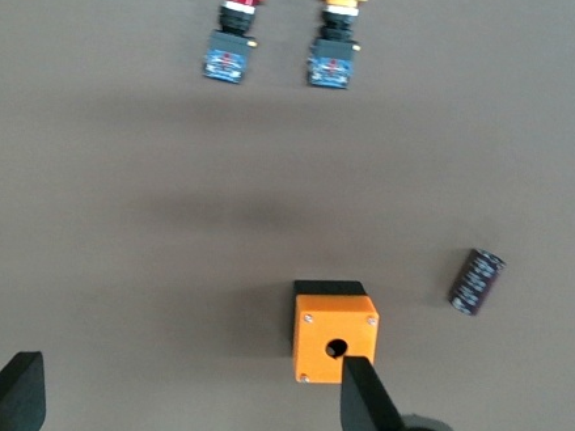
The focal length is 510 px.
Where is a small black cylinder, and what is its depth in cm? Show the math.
Position in the image: (482, 267)
Endpoints: (460, 311), (490, 252)
Size in the image = sqrt((490 - 460)**2 + (311 - 252)**2) = 66 px
True size ~ 6.6 cm
Distance from the camera = focal length * true size / size in the image = 510 * 6.6 / 66 = 51.0 cm
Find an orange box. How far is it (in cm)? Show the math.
Position in the image: (337, 325)
Endpoints: (336, 295), (336, 381)
Size in the image = 381 - 295 = 86 px
True size ~ 8.3 cm
Distance from the camera = focal length * true size / size in the image = 510 * 8.3 / 86 = 49.2 cm
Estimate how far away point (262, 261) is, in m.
0.519
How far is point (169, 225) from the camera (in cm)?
50.8
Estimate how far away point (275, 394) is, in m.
0.567
